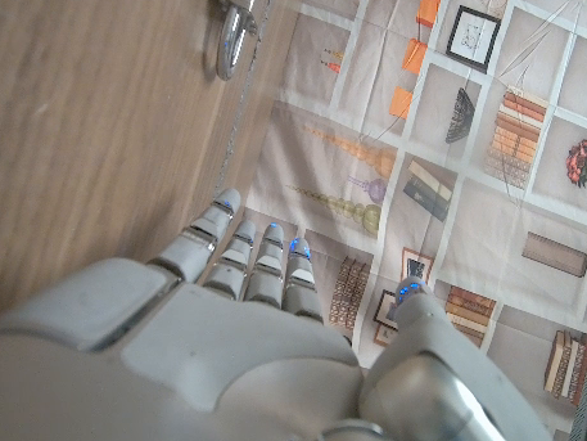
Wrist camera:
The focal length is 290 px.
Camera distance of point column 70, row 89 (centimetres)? 9.3 cm
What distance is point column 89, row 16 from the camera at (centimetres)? 9.4 cm
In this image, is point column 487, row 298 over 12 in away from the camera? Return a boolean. True
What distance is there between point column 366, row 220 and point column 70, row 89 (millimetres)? 539 mm
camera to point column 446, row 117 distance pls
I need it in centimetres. 60.4 cm
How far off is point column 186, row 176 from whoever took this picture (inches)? 8.5 in
